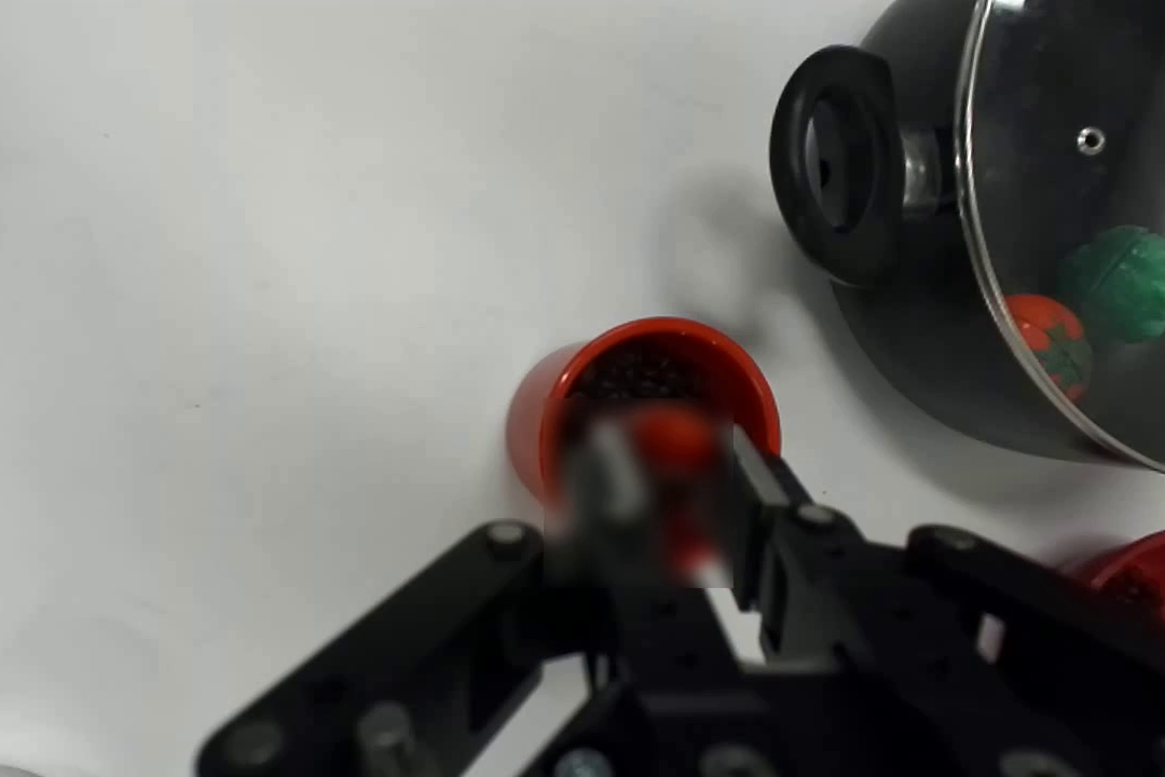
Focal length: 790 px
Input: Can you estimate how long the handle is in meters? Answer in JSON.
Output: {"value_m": 0.076}
